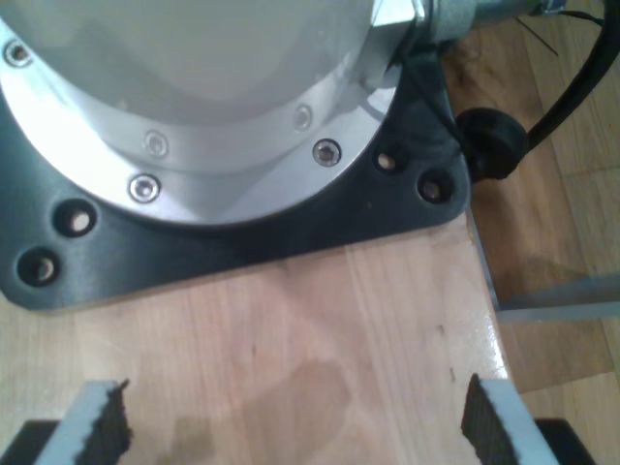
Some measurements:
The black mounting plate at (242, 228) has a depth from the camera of 16.8 centimeters.
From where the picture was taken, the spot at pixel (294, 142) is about 13.0 centimeters away.
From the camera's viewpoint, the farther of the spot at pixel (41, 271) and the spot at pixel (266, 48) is the spot at pixel (41, 271).
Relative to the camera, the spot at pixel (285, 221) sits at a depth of 16.8 centimeters.
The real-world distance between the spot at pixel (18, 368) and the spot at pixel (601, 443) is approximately 111.1 centimeters.
